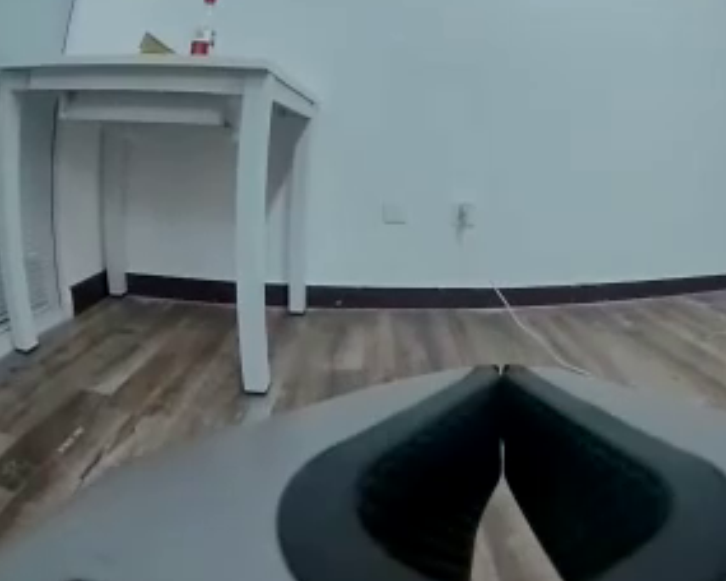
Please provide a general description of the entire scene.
The image shows a room with a pale wall, a wood-patterned floor and a white table standing on the left with a few small items on top. A cord trails from the area of a wall outlet down to the floor. Dark gripper fingers and a smooth grey surface occupy the foreground.
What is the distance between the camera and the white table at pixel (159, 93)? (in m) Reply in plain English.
Looks like 0.84 m.
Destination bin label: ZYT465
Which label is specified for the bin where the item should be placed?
The specified destination bin label is ZYT465.
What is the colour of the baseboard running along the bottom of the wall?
Dark brown or black
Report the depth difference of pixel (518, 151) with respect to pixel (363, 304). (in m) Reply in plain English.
Approximately -0.24 m.
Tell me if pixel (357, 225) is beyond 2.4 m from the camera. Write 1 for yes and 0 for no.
0
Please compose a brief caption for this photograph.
Gripper view of a table beside a plain wall
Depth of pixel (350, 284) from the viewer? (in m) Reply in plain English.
About 1.52 m.
